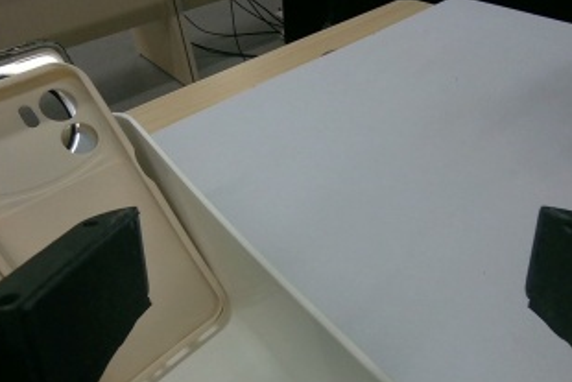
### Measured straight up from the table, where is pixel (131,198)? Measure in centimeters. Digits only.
7

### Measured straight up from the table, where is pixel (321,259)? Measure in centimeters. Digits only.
0

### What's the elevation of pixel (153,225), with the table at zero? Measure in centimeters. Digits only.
5

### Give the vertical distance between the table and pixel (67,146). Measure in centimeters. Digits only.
9

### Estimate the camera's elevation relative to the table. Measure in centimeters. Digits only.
22

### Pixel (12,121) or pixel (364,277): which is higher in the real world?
pixel (12,121)

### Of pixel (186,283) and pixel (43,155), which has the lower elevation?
pixel (186,283)

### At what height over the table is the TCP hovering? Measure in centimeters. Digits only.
14

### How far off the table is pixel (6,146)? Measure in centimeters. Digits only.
10

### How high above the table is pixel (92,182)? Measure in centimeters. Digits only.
8

